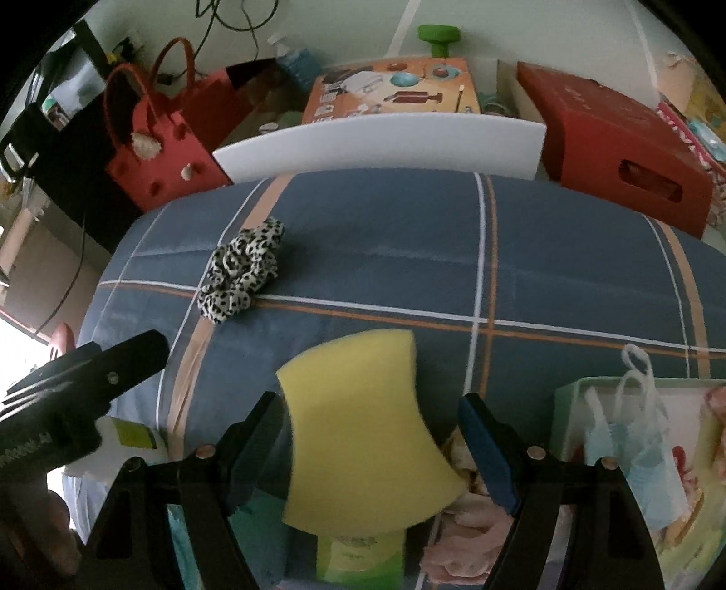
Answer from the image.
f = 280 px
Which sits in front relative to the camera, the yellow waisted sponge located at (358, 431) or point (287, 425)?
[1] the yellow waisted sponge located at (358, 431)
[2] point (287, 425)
[1]
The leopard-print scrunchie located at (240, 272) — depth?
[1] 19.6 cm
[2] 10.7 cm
[1]
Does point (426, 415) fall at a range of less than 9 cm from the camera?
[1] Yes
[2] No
[2]
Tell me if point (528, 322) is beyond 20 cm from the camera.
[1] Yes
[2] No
[2]
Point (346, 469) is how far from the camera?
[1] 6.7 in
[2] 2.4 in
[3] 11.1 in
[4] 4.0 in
[4]
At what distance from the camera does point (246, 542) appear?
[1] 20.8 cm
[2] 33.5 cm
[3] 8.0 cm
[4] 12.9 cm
[4]
